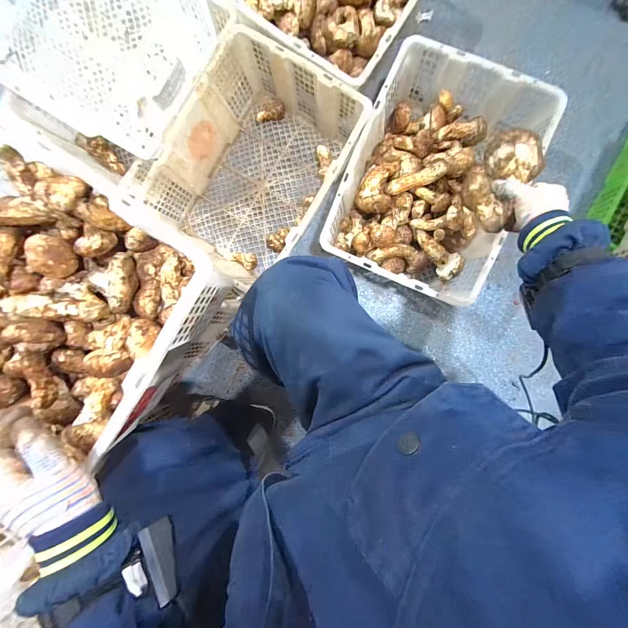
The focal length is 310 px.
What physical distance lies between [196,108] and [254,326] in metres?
0.57

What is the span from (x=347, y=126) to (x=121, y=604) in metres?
0.87

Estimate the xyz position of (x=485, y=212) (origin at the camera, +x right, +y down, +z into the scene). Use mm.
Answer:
(279, -164, 496)

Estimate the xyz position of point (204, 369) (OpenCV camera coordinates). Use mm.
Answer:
(-296, 149, 827)

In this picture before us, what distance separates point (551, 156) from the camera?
0.76 metres

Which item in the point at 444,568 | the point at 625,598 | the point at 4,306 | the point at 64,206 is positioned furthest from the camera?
the point at 4,306

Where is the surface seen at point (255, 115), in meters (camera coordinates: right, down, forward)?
(-0.148, -0.502, 0.775)

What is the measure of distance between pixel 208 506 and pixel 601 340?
1.633ft

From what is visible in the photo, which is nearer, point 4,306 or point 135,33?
point 4,306

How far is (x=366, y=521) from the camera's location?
162 millimetres

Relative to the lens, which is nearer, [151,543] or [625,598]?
[625,598]

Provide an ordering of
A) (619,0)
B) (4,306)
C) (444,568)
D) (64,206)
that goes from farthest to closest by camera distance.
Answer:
(619,0) > (4,306) > (64,206) > (444,568)

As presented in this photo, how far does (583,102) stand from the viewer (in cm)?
75.2

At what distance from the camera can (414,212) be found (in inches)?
28.25

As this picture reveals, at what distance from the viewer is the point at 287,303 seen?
0.35 metres

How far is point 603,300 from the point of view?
0.31 metres

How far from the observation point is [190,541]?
14.53 inches

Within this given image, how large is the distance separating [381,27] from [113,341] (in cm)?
78.2

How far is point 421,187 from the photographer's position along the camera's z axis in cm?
69.1

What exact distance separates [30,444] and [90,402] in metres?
0.09

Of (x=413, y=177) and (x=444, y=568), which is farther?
(x=413, y=177)

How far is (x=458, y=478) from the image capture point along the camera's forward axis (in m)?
0.14

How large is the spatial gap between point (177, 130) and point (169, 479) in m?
0.68
